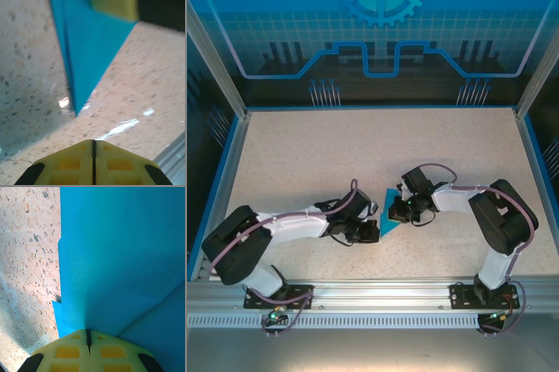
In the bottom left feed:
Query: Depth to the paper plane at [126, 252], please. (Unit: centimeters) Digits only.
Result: 6.0
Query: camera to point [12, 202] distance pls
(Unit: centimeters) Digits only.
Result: 9.5
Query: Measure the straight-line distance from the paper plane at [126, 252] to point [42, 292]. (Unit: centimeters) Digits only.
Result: 7.3
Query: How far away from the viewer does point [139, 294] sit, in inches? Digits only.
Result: 2.5
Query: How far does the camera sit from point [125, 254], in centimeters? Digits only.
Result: 6.1
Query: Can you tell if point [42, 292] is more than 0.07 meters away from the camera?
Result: yes
